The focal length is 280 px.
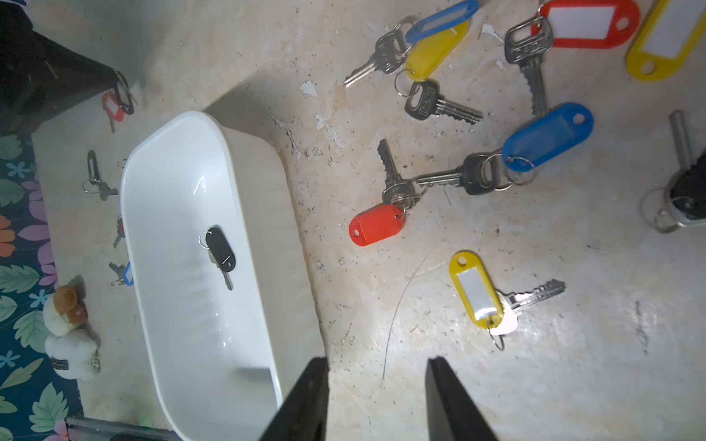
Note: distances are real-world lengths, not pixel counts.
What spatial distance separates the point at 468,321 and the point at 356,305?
86 millimetres

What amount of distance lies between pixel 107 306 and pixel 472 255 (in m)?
0.555

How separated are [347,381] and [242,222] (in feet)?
0.506

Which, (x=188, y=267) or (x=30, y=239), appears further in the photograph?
(x=30, y=239)

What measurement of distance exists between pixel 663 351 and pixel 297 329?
0.211m

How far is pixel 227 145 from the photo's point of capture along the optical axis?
0.628 feet

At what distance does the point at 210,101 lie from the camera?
30.0cm

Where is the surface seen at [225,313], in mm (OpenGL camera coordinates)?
(-137, -94, -318)

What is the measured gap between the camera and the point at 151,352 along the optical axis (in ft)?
0.862

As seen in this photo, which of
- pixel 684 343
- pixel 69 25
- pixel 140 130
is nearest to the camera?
pixel 684 343

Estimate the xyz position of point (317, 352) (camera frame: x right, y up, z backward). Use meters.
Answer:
(-0.027, -0.096, -0.225)

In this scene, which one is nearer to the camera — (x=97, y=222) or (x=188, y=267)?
(x=188, y=267)

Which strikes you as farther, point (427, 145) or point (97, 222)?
point (97, 222)

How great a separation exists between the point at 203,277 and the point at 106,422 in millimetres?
421

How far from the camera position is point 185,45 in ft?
1.029

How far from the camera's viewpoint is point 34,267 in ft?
1.860

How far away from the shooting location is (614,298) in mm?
150

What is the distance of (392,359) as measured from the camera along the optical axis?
220 millimetres

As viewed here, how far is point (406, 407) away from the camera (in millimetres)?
218

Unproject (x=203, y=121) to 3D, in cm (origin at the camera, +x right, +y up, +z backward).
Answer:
(-10.5, 6.6, -20.4)

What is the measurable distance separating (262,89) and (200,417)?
0.280 metres

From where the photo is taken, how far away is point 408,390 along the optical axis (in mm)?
216

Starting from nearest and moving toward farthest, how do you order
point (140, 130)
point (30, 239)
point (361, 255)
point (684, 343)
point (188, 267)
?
point (684, 343)
point (361, 255)
point (188, 267)
point (140, 130)
point (30, 239)
